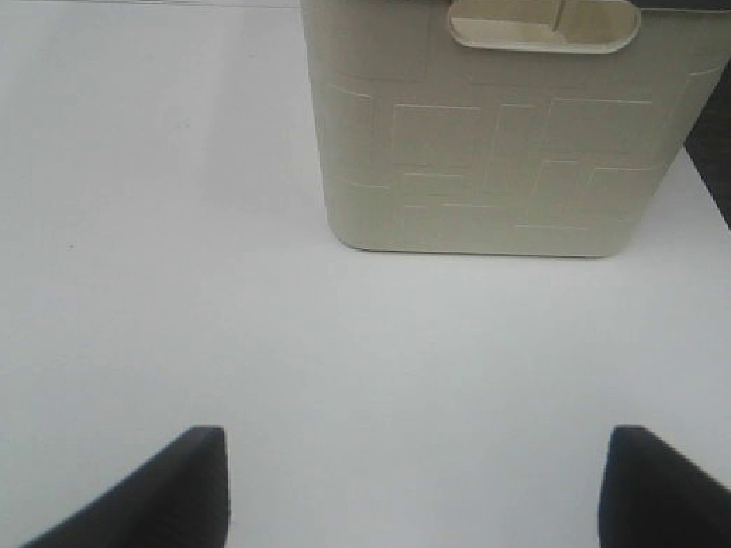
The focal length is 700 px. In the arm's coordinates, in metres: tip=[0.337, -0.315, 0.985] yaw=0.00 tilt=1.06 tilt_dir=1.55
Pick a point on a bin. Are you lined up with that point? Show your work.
Bin: at (530, 137)
Where the gripper would land if it went straight down: below the picture
Offset right in the picture ≈ 0.064 m
Offset up in the picture ≈ 0.225 m
Picture right, in the arm's axes = (cos(yaw), sin(yaw)) = (cos(0.00), sin(0.00)) = (1.000, 0.000)
Picture up, in the arm's axes = (-sin(yaw), cos(yaw)) = (0.000, 1.000)
Move = offset right × picture right + offset up × picture up = 0.064 × (1.000, 0.000) + 0.225 × (0.000, 1.000) = (0.064, 0.225) m
Target = tip + move = (0.337, -0.315) + (0.064, 0.225) = (0.401, -0.090) m
Distance to move = √(0.064² + 0.225²) = 0.234 m
Lined up (within 0.02 m)? 0.234 ≥ 0.02, so no
